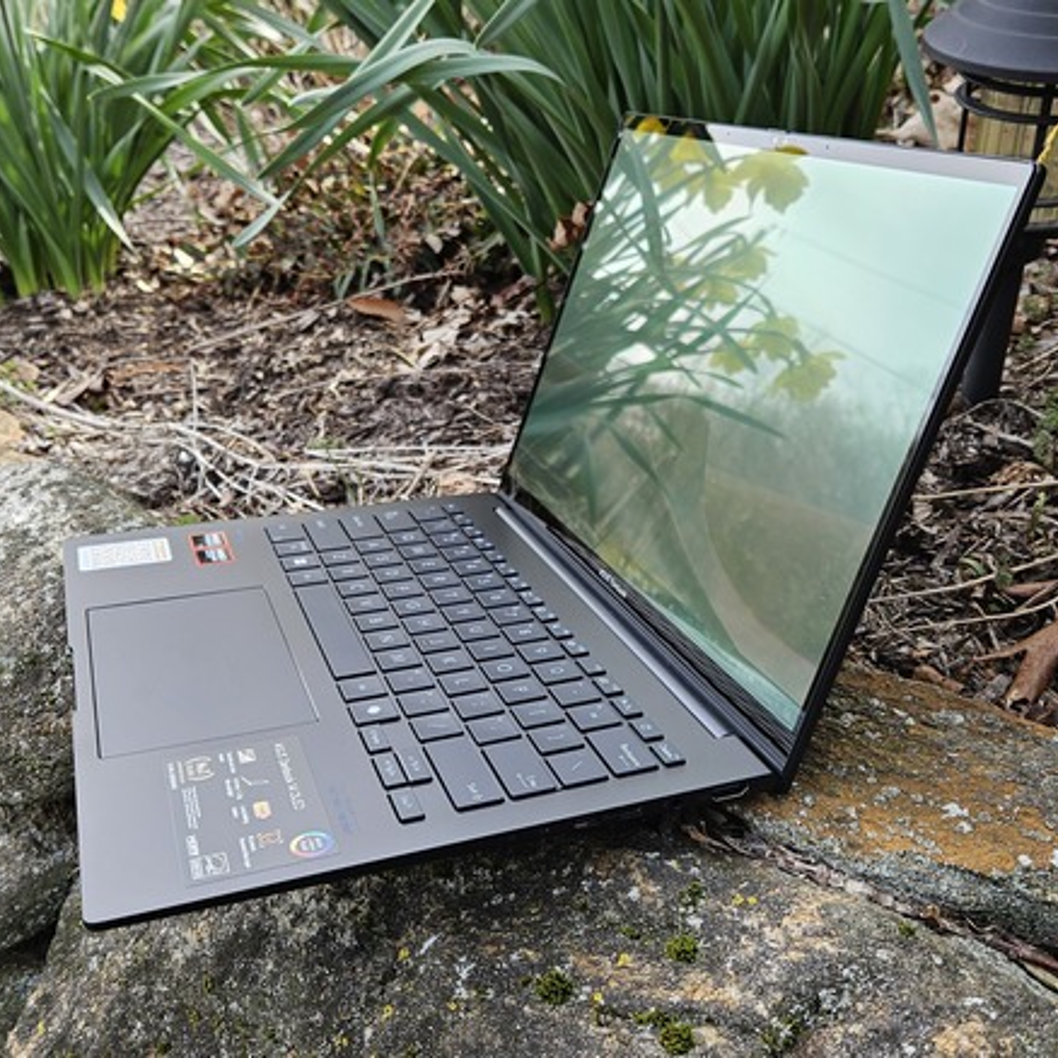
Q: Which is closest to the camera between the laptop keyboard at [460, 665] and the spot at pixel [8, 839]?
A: the laptop keyboard at [460, 665]
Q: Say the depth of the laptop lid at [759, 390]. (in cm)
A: 43.8 cm
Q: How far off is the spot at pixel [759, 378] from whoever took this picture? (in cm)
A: 44.0 cm
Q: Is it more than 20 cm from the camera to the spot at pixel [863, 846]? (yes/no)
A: yes
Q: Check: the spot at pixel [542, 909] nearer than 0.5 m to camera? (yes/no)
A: yes
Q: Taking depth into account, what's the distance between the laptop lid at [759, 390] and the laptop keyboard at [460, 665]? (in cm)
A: 13.2 cm
